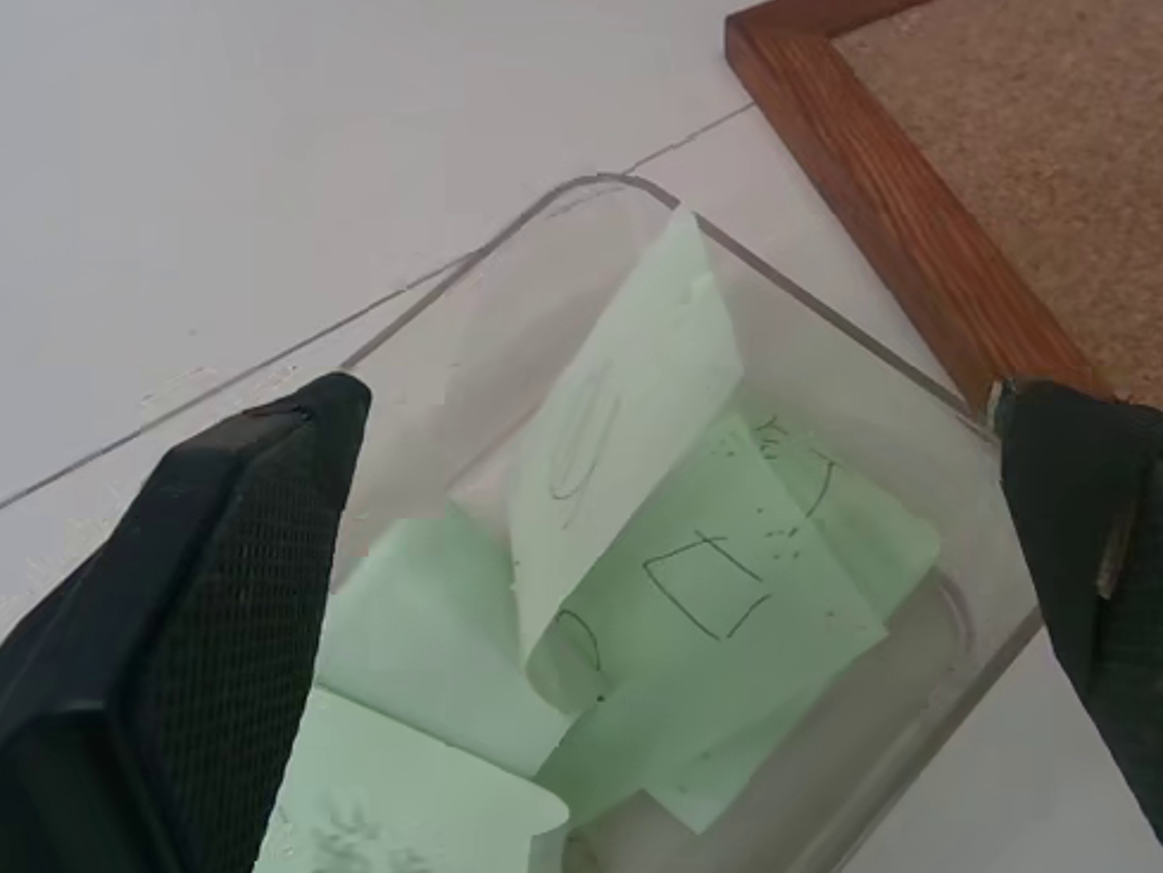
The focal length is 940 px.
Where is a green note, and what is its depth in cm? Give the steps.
Position in the image: (419, 631)
Edge pixels: (420, 728), (501, 548)
Apparent size = √((501 − 420)² + (728 − 548)²) = 197 px
Actual size ≈ 3.3 cm
Depth = focal length × actual size / apparent size = 940 × 3.3 / 197 = 15.7 cm
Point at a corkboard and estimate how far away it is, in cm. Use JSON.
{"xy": [1133, 103], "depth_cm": 21.4}
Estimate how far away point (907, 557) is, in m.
0.170
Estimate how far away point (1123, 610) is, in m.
0.075
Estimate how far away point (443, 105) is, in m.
0.260
